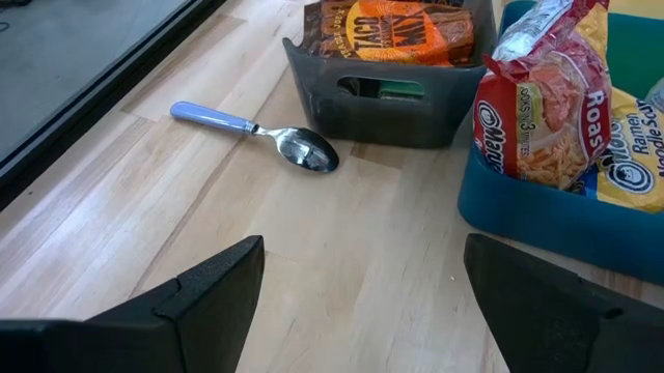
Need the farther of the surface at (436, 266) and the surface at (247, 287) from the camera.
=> the surface at (436, 266)
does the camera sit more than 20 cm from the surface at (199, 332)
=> no
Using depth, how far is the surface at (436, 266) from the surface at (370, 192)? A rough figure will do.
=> 7 cm
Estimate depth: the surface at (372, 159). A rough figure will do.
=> 26 cm
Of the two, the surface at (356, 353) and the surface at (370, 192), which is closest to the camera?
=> the surface at (356, 353)
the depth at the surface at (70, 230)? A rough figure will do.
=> 24 cm
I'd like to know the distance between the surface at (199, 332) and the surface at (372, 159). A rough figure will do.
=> 21 cm
